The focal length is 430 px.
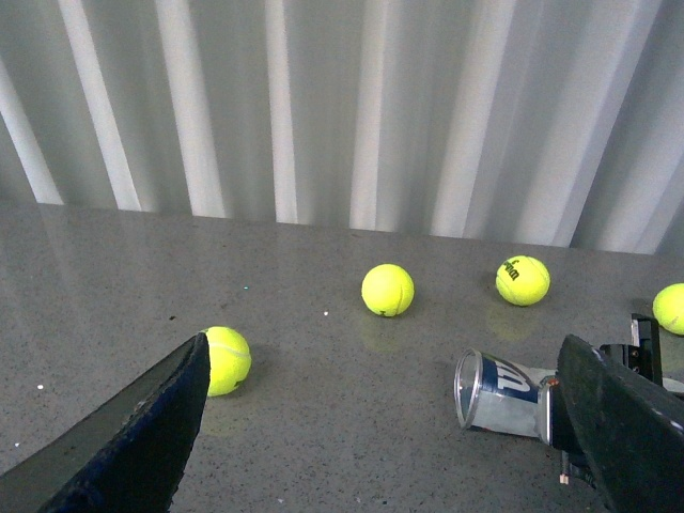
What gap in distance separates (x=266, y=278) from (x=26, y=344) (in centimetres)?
29.5

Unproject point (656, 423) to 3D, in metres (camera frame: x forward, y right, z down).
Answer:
(0.072, 0.054, 0.028)

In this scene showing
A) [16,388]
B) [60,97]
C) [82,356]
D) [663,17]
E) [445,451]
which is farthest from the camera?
[60,97]

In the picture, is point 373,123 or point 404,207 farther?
point 404,207

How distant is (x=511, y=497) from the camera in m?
0.357

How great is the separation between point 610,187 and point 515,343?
1.209 feet

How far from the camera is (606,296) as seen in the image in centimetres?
62.7

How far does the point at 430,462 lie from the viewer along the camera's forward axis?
381mm

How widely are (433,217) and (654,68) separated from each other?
376mm

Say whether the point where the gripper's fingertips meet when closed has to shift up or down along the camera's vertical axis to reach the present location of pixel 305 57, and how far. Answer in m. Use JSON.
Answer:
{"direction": "up", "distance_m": 0.324}

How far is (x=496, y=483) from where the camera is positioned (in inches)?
14.46

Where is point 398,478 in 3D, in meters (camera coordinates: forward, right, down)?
(0.367, 0.049, 0.186)

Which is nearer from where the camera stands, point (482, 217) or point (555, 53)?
point (555, 53)

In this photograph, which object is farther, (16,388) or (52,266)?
(52,266)

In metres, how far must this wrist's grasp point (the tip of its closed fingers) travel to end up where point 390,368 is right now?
0.392

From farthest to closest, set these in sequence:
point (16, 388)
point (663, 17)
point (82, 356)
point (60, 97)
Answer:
point (60, 97) → point (663, 17) → point (82, 356) → point (16, 388)

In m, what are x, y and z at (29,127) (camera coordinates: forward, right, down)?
(0.746, -0.551, -0.239)

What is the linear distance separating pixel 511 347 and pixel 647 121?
42.4 cm

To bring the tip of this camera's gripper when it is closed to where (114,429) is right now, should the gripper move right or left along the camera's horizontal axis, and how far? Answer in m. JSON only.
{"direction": "left", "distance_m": 0.045}

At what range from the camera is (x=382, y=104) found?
0.641m

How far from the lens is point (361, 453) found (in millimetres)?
385

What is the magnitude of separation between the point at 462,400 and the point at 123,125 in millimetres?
677

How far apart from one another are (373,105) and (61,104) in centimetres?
54.0

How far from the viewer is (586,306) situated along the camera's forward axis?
602 millimetres

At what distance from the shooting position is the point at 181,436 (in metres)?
0.086

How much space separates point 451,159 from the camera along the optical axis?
2.261ft

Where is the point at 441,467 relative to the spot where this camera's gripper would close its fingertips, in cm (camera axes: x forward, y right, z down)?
(27.5, 8.0, 16.1)
